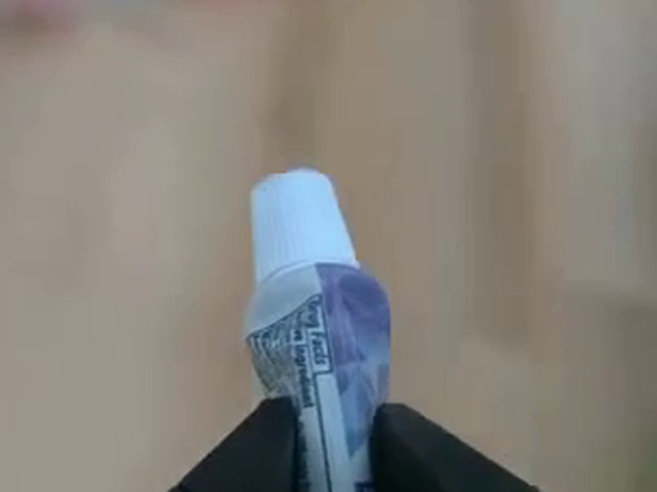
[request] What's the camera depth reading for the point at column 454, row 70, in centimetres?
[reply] 28.6 cm
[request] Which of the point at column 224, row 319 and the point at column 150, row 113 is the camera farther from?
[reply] The point at column 150, row 113
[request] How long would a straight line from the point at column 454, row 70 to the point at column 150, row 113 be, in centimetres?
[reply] 11.9 cm
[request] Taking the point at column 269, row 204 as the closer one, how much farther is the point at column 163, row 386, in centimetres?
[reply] 8.0 cm
